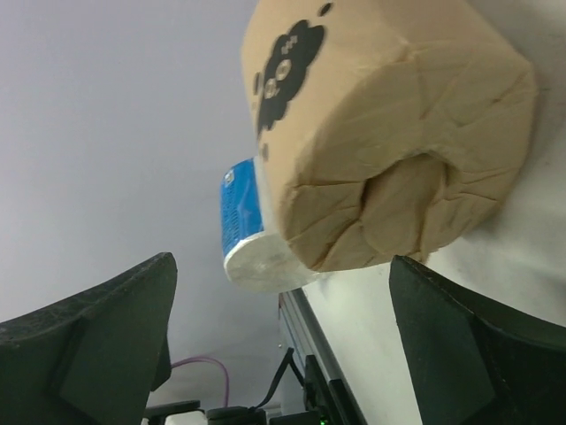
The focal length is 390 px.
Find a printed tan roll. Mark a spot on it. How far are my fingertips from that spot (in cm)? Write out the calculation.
Where the fingertips would meet: at (282, 259), depth ≈ 14.9 cm
Printed tan roll: at (391, 86), depth ≈ 10.7 cm
Ahead = object depth − fingertip depth = 10.7 − 14.9 = -4.2 cm
Right of the fingertips ≈ 3.1 cm
Down from the fingertips ≈ -5.3 cm
Distance = √(ahead² + right² + down²) = √((-4.2)² + 3.1² + (-5.3)²) = 7.4 cm
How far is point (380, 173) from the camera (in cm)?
13.2
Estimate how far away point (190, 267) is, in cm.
59.6
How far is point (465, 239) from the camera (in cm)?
18.5
